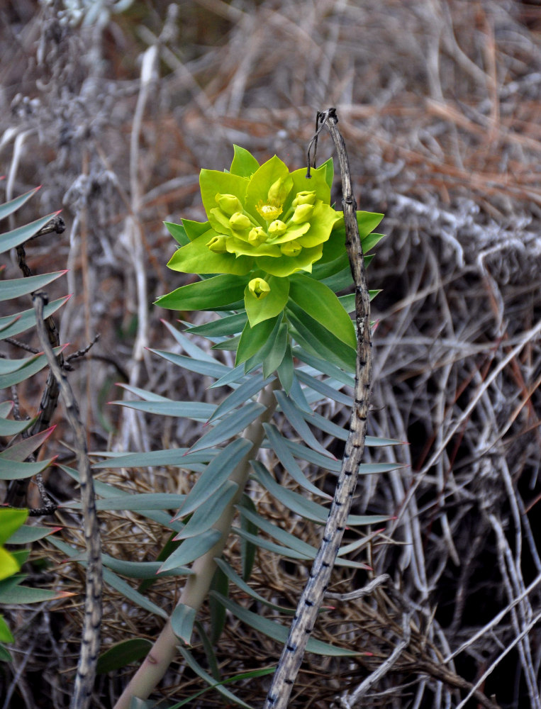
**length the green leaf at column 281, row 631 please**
I make the green leaf at column 281, row 631 about 6.2 centimetres.

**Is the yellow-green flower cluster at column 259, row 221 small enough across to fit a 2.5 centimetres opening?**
no

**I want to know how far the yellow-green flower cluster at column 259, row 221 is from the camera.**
It's roughly 32.2 centimetres from the lens.

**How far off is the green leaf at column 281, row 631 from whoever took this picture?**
Depth: 34.4 centimetres.

